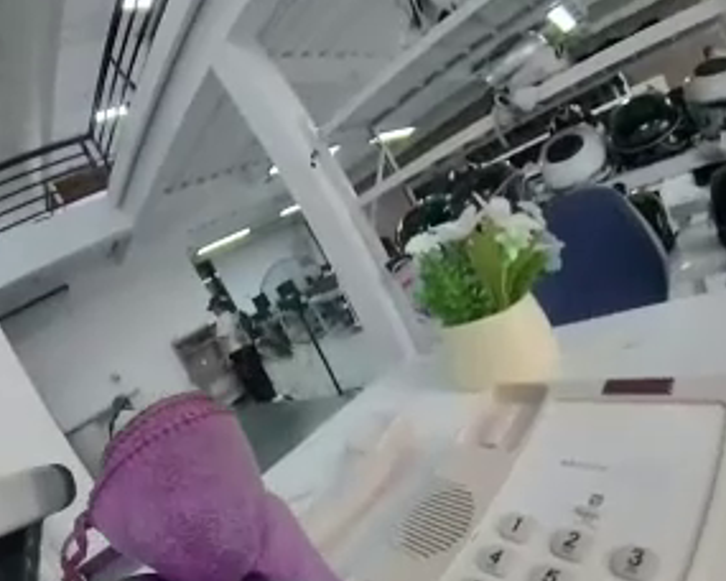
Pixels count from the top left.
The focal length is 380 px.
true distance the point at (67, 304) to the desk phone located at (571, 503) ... 18 ft
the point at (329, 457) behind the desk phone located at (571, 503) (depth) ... 1 ft
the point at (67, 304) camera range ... 13 ft
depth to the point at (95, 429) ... 12 ft
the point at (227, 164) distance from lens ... 15 ft
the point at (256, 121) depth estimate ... 7 ft
